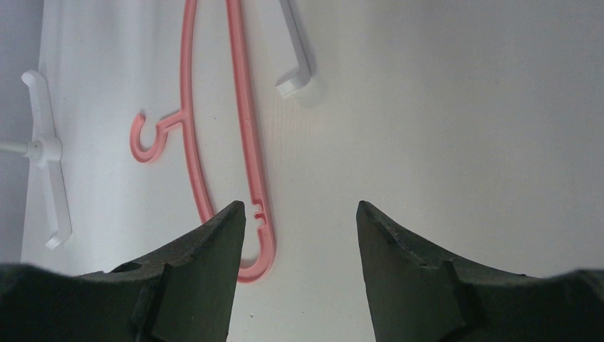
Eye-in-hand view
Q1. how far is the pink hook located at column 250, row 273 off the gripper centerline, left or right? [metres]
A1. left 0.054

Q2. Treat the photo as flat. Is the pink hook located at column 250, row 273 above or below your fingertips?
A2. below

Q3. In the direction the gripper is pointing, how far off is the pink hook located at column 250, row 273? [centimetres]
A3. 3.5

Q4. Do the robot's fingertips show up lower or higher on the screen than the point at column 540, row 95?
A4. lower

